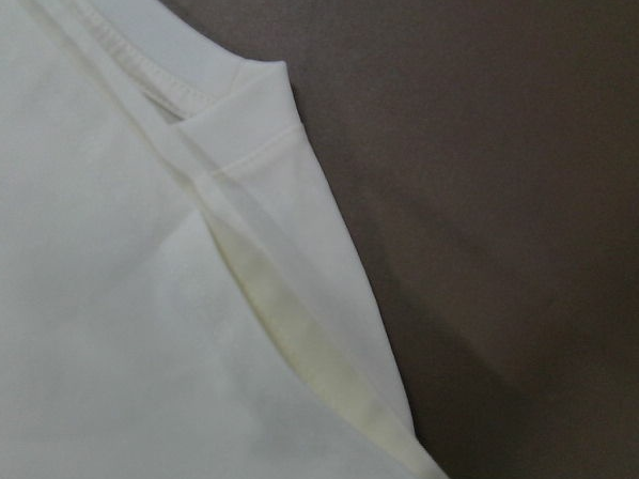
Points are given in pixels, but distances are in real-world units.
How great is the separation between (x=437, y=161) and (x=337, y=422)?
8.8 centimetres

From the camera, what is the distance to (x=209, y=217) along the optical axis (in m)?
0.167

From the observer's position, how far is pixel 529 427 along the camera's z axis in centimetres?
15.0

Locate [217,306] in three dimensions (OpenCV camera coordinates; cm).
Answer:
(-3.4, 2.2, 16.2)

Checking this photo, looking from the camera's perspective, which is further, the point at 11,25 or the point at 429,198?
the point at 11,25

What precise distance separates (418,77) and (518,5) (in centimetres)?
4.0

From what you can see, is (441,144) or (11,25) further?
(11,25)

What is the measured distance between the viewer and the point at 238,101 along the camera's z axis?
0.169m

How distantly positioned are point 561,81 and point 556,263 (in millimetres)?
58

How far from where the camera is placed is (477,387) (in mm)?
153

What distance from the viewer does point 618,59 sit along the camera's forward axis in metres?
0.159

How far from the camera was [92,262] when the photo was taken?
0.170 m

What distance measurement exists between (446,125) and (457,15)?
0.037 meters

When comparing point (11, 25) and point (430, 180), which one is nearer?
point (430, 180)

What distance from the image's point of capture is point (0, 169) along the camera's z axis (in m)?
0.177

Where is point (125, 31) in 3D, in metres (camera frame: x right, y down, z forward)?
(-0.069, -0.074, 0.177)

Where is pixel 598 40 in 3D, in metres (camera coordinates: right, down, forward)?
(0.090, -0.064, 0.160)

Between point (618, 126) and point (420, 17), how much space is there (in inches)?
2.85

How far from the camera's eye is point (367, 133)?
6.45 inches

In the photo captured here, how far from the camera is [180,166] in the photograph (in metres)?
0.170

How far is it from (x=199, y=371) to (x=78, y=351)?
43 millimetres
